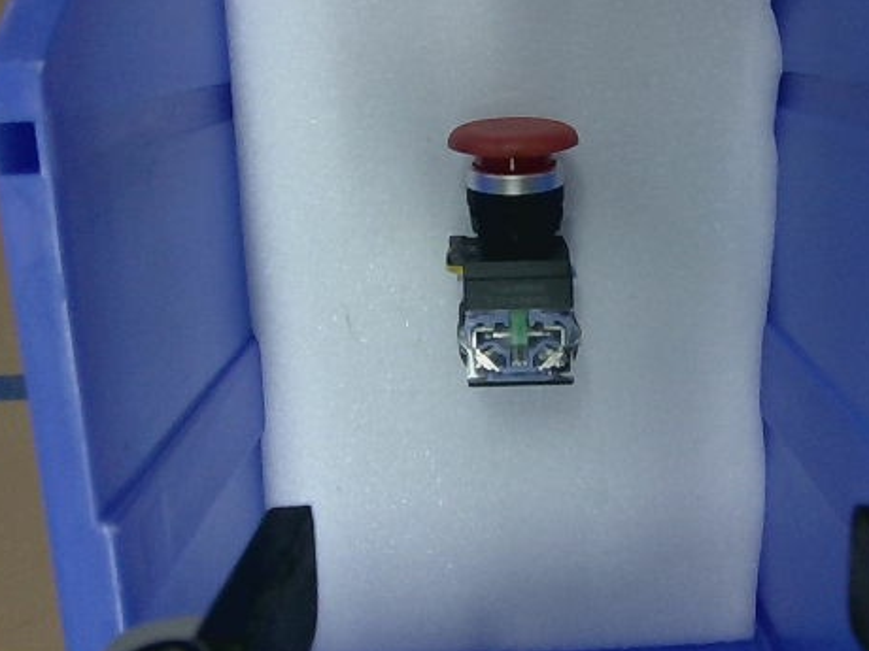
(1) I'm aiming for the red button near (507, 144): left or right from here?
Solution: left
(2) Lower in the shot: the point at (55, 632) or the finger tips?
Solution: the point at (55, 632)
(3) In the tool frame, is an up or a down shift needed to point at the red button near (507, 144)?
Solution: up
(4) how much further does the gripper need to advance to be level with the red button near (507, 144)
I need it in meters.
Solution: about 0.091 m
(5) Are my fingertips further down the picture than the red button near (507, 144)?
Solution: yes
